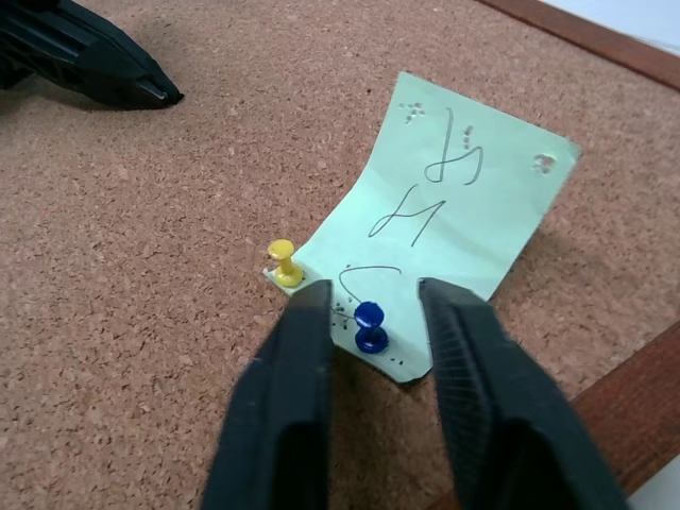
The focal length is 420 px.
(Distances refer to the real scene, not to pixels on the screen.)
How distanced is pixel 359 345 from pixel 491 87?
122mm

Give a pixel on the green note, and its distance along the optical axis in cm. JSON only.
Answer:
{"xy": [451, 217], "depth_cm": 11.4}

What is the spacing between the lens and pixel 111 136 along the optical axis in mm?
168

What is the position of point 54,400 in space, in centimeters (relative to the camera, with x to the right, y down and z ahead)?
(-6.9, 3.6, 10.2)

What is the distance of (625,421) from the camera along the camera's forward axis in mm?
86

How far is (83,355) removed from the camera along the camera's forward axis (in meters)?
0.109

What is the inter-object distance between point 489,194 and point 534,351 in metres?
0.040

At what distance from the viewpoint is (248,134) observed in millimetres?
160

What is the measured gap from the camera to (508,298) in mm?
108

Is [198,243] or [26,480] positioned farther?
[198,243]

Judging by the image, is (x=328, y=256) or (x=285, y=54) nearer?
(x=328, y=256)

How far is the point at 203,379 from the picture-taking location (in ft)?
0.335

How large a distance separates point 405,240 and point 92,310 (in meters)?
0.090

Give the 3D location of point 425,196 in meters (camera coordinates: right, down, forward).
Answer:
(0.025, -0.017, 0.118)

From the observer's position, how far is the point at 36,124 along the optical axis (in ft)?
0.587

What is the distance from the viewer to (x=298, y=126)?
0.159 m

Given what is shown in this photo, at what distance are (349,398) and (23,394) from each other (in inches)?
3.22

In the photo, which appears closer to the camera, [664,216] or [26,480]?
[26,480]
